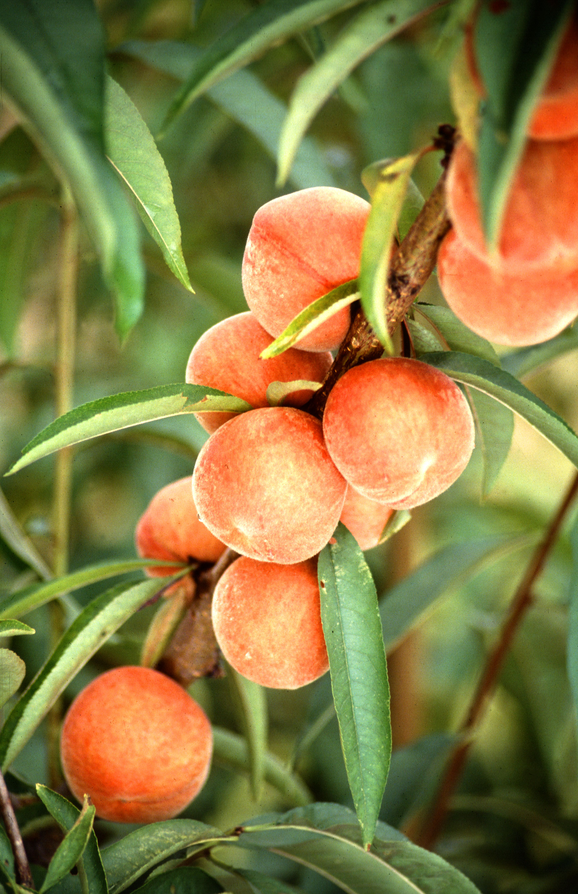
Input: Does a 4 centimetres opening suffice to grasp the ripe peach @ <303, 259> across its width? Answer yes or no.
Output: No
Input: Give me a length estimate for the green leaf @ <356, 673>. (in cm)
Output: 13.0 centimetres
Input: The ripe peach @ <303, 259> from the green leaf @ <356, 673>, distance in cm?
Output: 16.9 centimetres
